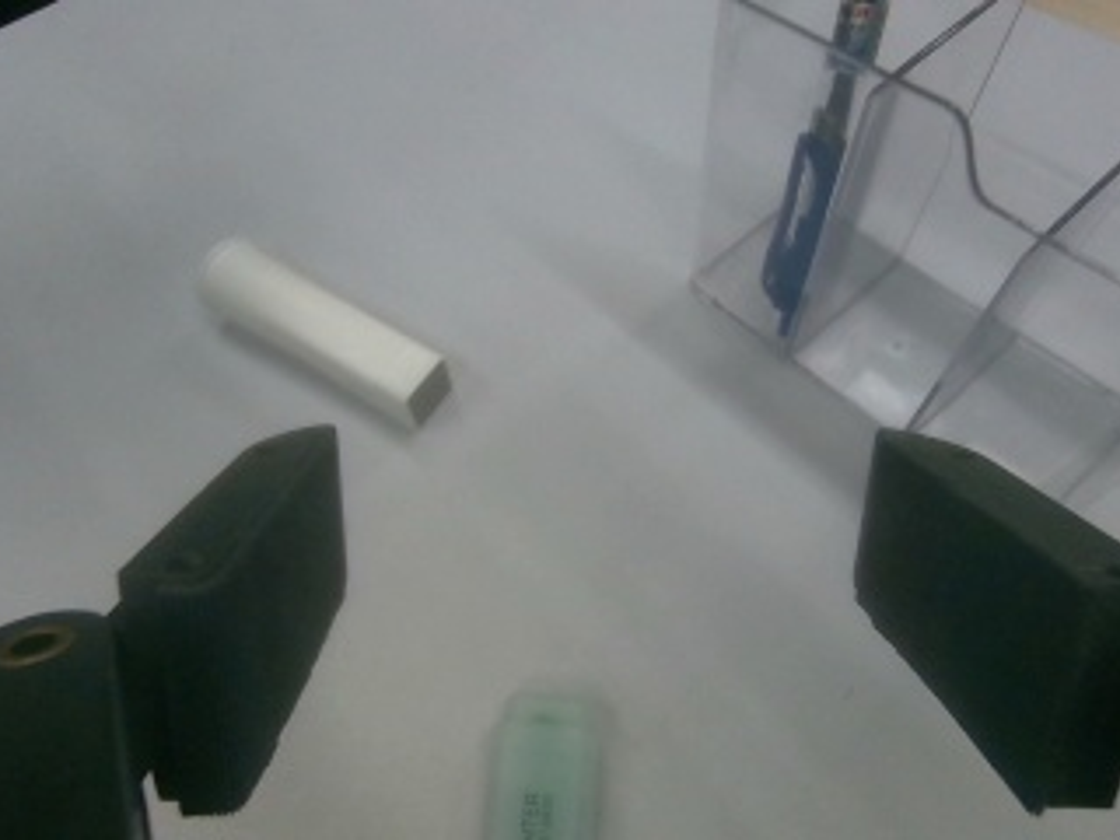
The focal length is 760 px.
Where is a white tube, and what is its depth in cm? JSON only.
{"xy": [323, 330], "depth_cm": 23.1}
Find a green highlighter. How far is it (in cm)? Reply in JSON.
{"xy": [544, 771], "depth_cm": 16.9}
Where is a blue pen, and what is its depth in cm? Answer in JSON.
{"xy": [813, 173], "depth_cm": 17.7}
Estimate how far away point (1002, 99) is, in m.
0.280
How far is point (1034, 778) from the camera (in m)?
0.068
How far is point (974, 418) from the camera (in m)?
0.189
